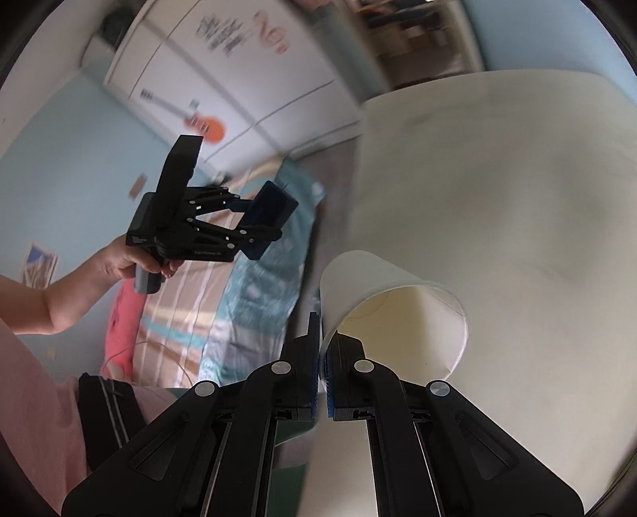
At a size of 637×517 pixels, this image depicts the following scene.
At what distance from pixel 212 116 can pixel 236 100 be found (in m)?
0.294

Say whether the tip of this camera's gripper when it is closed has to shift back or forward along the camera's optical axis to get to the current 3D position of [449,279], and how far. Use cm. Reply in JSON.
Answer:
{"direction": "forward", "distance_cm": 8.0}

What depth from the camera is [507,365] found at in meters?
0.145

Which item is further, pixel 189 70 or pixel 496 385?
pixel 189 70

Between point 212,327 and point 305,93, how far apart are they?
62.29 inches

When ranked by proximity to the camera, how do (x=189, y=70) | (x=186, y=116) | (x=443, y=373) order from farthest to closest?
(x=186, y=116)
(x=189, y=70)
(x=443, y=373)

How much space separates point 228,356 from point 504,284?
3.026 feet

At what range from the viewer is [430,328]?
0.440 ft

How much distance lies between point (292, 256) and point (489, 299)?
1.099m

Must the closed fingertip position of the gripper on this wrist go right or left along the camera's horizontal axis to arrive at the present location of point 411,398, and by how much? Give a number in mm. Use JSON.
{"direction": "right", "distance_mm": 29}

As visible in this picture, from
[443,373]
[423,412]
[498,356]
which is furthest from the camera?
[498,356]

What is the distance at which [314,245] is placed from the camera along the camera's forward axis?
1357 millimetres

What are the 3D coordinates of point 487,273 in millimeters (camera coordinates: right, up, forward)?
(153, -13, 190)

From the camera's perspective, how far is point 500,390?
0.139 m

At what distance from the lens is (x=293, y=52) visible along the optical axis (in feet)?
3.804

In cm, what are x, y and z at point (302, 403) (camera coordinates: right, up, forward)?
(-0.6, -4.5, 6.8)

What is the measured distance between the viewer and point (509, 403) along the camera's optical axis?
0.129 meters

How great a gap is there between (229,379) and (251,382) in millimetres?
936

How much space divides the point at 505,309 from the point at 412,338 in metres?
0.106

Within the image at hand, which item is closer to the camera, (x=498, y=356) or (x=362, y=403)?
(x=362, y=403)

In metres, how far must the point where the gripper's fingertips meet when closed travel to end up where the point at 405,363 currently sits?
0.057

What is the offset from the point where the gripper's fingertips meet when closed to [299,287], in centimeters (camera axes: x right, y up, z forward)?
(-11.1, -10.7, 112.6)

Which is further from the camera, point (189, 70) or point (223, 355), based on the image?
point (189, 70)

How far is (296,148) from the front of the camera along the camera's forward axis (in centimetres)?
192.5

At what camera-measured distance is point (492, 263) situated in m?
0.191

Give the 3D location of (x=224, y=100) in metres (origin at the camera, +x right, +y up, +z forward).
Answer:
(-0.757, 1.236, 1.525)

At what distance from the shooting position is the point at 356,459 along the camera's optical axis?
17.3 cm
